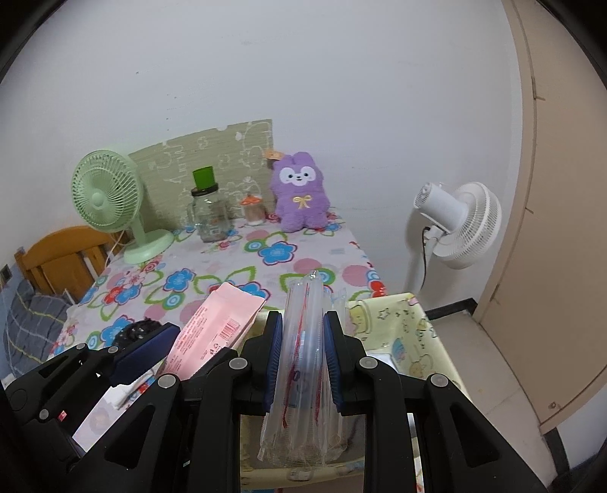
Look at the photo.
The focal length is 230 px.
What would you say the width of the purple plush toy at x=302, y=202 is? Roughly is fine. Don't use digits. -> Twelve centimetres.
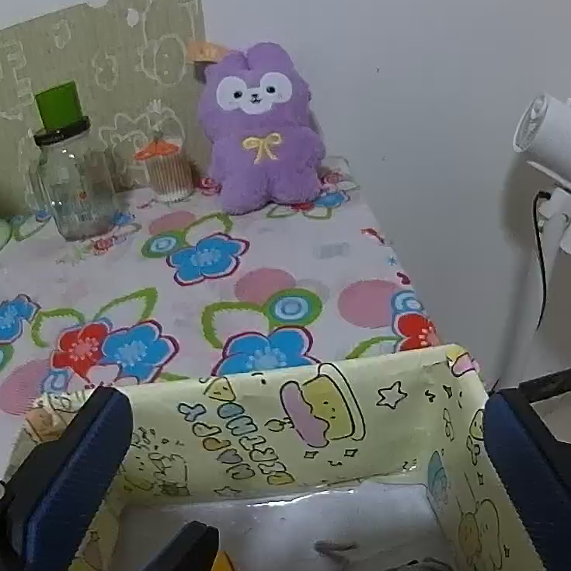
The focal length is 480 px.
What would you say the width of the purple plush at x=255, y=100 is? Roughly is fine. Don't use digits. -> Twelve centimetres.
